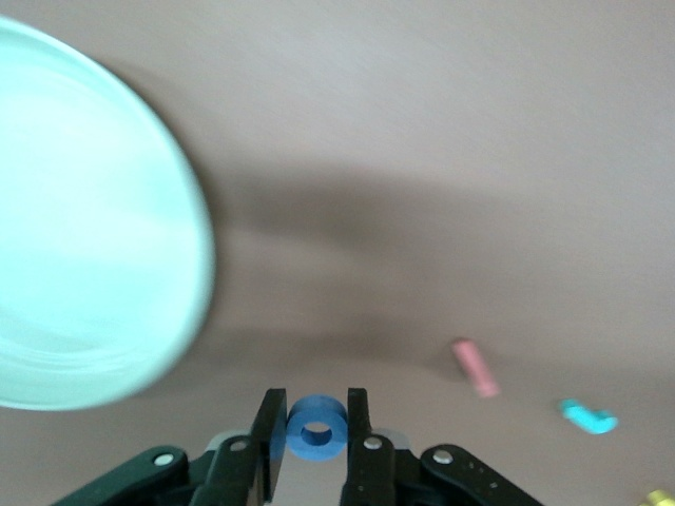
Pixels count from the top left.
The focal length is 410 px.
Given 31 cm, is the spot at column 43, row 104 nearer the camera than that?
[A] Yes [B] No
A
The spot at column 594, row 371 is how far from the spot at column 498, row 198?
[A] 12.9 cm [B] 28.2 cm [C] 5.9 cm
A
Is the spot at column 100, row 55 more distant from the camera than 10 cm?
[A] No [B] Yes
B
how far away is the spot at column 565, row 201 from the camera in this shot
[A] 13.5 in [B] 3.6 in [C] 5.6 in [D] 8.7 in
D
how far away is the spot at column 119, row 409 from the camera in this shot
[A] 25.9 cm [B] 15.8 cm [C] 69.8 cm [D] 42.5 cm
A
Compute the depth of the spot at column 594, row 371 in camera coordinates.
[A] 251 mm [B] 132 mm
A
